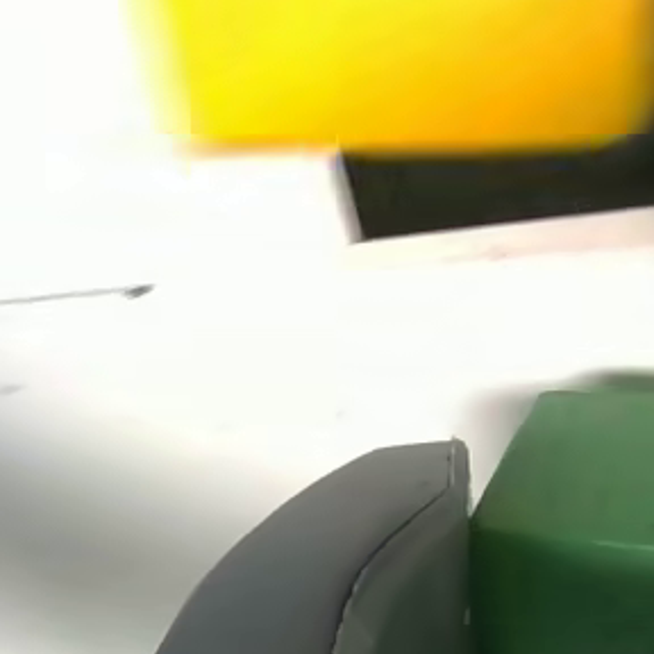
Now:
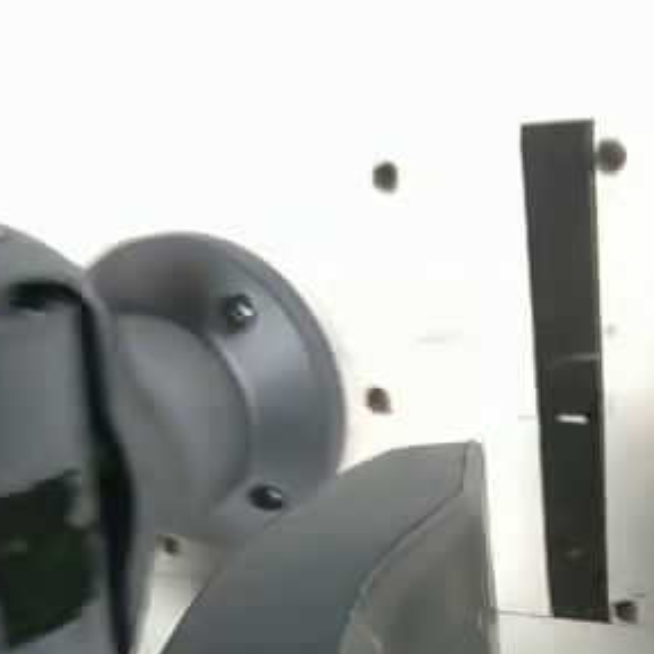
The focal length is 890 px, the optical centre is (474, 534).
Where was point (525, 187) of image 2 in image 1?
out of view
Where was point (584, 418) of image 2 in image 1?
out of view
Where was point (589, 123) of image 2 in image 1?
out of view
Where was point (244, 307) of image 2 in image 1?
out of view
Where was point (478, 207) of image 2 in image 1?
out of view
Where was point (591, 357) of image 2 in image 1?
out of view
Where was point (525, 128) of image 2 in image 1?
out of view
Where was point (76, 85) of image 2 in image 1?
out of view
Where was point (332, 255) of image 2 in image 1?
out of view
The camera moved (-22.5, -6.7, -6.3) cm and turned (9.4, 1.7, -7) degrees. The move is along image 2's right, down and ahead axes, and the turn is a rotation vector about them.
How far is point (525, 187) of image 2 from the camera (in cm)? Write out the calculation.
In image 1: out of view, so can't triangulate
Depth by eye ~ 24.0 cm
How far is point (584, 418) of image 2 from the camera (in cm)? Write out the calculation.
In image 1: out of view, so can't triangulate
Depth by eye ~ 26.2 cm
